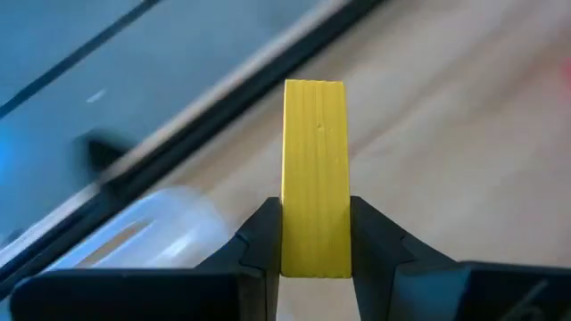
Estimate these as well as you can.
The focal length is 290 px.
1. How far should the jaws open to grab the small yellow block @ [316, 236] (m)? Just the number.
0.022
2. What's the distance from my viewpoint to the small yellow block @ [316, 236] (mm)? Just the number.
90
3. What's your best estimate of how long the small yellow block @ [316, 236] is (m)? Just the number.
0.069
